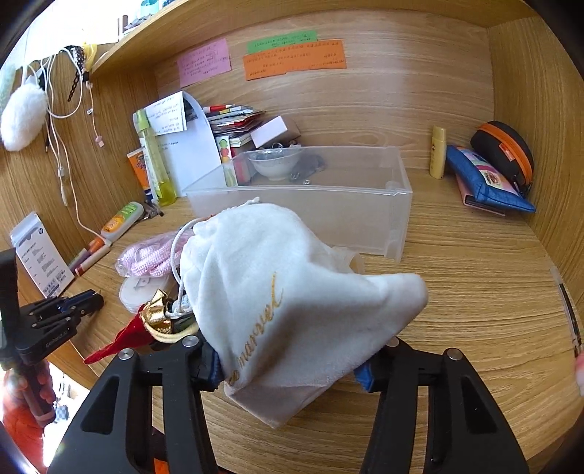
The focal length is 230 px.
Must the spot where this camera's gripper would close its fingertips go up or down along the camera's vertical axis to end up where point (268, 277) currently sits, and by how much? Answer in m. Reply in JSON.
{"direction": "up", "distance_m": 0.025}

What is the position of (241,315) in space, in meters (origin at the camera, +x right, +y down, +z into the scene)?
(-0.016, 0.025, 0.073)

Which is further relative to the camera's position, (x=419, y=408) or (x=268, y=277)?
(x=419, y=408)

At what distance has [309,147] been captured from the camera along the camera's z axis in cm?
32.2

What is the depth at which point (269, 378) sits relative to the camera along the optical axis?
78 millimetres

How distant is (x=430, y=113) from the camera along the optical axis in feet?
1.05

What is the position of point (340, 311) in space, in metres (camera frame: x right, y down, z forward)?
(0.016, 0.022, 0.067)

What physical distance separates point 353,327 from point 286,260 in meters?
0.03

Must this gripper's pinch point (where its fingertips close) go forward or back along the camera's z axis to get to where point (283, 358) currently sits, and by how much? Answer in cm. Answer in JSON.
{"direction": "back", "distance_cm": 5.4}

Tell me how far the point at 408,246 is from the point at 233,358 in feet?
0.71

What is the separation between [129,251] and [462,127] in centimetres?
57.1

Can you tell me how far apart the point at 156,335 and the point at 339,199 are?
0.18 metres

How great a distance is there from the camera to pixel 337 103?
1.219ft

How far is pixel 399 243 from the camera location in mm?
195

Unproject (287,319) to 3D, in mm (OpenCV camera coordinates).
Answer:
(0, 25, 68)

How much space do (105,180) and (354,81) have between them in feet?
1.78

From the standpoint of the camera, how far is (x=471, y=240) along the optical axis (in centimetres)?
21.0

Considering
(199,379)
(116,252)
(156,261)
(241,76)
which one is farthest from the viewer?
(241,76)

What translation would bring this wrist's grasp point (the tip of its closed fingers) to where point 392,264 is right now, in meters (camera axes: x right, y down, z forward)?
(0.102, -0.014, 0.077)

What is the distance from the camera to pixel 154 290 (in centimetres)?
18.1

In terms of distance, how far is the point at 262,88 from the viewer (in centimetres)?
38.9

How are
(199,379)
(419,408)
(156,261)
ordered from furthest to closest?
(156,261), (419,408), (199,379)

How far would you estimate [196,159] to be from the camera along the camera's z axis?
1.287ft

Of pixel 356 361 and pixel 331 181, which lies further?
pixel 331 181

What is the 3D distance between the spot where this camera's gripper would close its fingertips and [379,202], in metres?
0.11

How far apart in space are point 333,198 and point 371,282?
137mm

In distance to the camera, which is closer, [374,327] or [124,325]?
[374,327]
